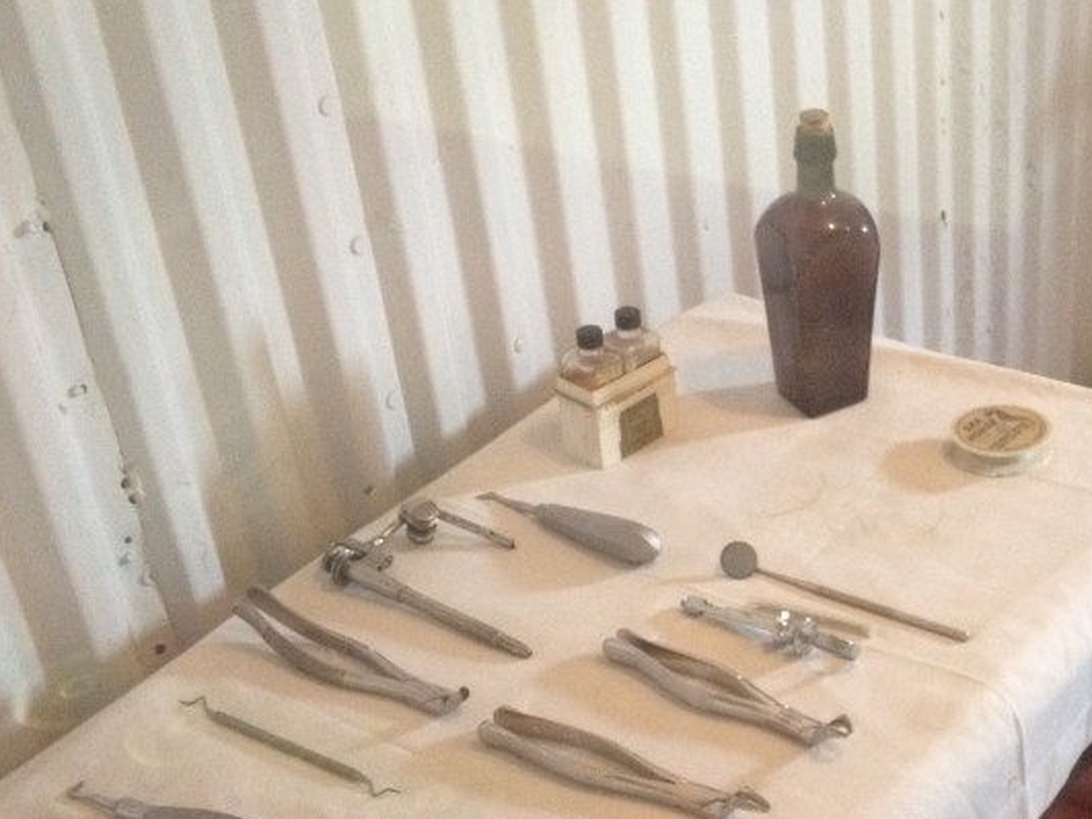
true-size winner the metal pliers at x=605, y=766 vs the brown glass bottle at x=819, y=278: The brown glass bottle
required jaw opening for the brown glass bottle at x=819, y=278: 0.08 meters
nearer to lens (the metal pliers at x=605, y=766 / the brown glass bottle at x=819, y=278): The metal pliers
